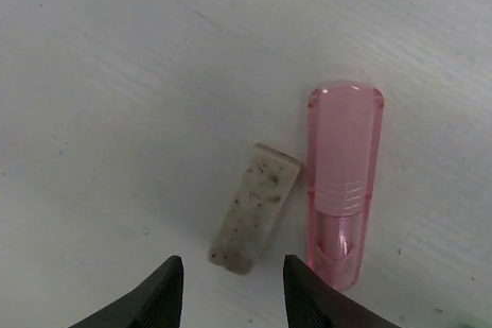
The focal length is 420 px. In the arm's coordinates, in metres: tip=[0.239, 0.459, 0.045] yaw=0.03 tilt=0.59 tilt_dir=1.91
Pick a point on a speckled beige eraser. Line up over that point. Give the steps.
Speckled beige eraser: pixel (273, 172)
Going straight down, the gripper lands at: (246, 230)
Gap right in the picture ≈ 0.010 m
Gap up in the picture ≈ 0.026 m
Picture right, in the arm's axes = (cos(yaw), sin(yaw)) = (cos(0.03), sin(0.03)) = (1.000, 0.030)
Picture up, in the arm's axes = (-sin(yaw), cos(yaw)) = (-0.030, 1.000)
Move = gap right × picture right + gap up × picture up = 0.010 × (1.000, 0.030) + 0.026 × (-0.030, 1.000) = (0.009, 0.026) m
New position = tip + move = (0.239, 0.459) + (0.009, 0.026) = (0.248, 0.485) m
Distance to move = √(0.009² + 0.026²) = 0.028 m
Lined up already (within 0.02 m)? 0.028 ≥ 0.02, so no
